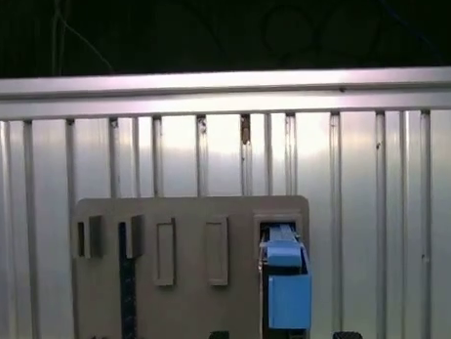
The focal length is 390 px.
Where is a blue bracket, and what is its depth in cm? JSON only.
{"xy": [289, 290], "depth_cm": 18.8}
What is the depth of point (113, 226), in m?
0.342
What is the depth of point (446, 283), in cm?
34.5
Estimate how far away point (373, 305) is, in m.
0.348
